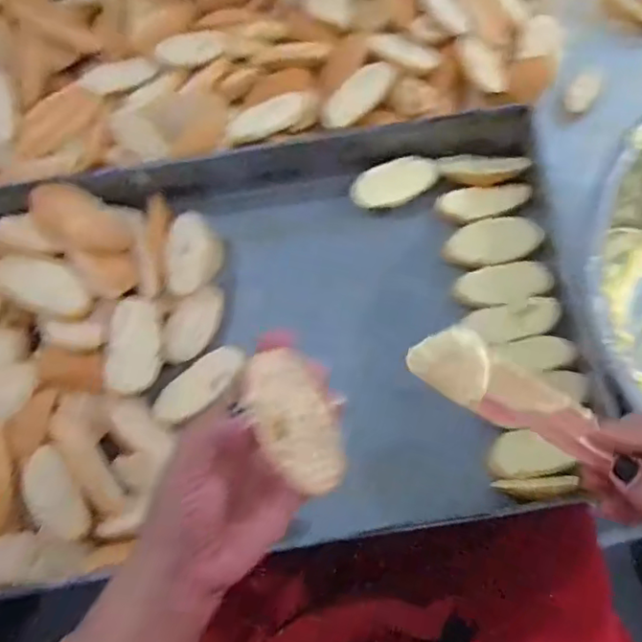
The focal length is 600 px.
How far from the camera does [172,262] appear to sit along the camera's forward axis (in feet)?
1.929

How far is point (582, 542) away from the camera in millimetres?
456

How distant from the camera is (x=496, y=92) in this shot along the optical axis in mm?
626

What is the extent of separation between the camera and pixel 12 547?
499 millimetres

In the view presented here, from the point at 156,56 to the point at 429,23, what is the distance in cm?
29.1

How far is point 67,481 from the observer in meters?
0.515

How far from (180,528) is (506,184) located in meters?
0.434

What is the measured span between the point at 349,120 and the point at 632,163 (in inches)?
10.87

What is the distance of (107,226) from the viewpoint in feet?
1.948

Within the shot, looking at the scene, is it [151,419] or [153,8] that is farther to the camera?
[153,8]

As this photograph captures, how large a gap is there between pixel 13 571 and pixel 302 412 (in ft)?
1.090

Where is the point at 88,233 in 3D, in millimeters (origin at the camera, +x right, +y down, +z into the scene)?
(-210, -78, 590)

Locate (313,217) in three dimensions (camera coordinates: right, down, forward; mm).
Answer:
(-3, -98, 598)

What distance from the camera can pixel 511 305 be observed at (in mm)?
522

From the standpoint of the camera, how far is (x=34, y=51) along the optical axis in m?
0.680

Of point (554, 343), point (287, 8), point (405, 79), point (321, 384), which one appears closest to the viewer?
point (321, 384)

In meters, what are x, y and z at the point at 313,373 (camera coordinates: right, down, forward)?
(-0.002, 0.029, 0.323)

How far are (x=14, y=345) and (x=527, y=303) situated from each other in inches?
18.01

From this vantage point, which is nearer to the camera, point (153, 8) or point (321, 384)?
point (321, 384)

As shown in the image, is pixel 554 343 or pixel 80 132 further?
pixel 80 132

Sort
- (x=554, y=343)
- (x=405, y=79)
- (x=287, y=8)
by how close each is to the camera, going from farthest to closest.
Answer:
(x=287, y=8) → (x=405, y=79) → (x=554, y=343)

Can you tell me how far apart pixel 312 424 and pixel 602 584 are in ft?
1.013

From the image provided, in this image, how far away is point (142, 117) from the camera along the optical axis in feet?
2.140
